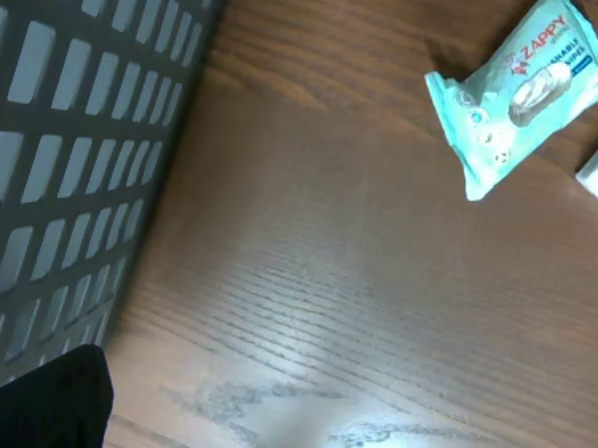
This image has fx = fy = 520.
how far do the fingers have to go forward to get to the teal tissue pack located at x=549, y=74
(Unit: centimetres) 22.5
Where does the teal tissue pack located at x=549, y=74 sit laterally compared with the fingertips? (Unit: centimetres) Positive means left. -11.3
